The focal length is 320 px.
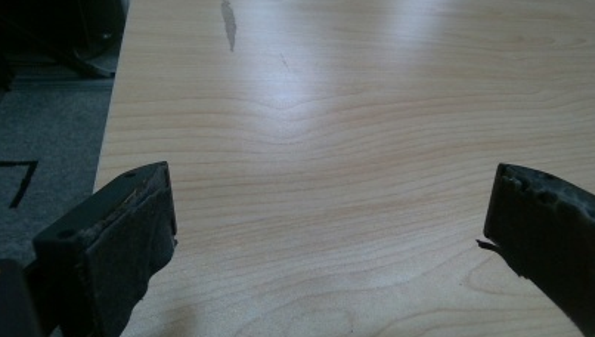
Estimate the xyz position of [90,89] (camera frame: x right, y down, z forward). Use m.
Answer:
(-0.703, -0.269, 1.081)

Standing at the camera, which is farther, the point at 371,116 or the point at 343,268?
the point at 371,116

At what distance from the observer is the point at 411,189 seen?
6.40 inches

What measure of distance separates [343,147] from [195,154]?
0.077 m

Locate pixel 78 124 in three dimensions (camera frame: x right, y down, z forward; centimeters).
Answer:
(-66.7, -13.3, 97.1)

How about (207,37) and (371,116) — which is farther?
(207,37)

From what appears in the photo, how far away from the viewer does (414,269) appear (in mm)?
132

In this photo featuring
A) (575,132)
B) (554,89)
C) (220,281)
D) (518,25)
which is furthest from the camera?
(518,25)

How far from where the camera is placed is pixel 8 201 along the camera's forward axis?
2.549 ft

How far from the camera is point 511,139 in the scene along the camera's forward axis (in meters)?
0.207

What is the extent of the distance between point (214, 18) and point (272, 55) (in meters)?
0.065

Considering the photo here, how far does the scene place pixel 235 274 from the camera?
120 millimetres

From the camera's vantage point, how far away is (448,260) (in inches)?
5.43

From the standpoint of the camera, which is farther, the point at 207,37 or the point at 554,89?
the point at 554,89

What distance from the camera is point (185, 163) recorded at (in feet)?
0.493

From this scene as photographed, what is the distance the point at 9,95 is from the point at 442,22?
1259 mm

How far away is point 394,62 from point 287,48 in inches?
3.35

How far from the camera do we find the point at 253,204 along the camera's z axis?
5.57 inches

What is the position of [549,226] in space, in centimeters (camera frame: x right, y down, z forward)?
(5.6, 1.3, 7.1)

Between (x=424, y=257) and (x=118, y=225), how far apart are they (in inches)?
4.69

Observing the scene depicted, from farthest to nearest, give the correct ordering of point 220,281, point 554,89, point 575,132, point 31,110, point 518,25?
point 31,110 > point 518,25 > point 554,89 > point 575,132 > point 220,281

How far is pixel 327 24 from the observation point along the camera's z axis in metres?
0.277

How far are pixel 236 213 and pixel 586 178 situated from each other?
0.685 ft
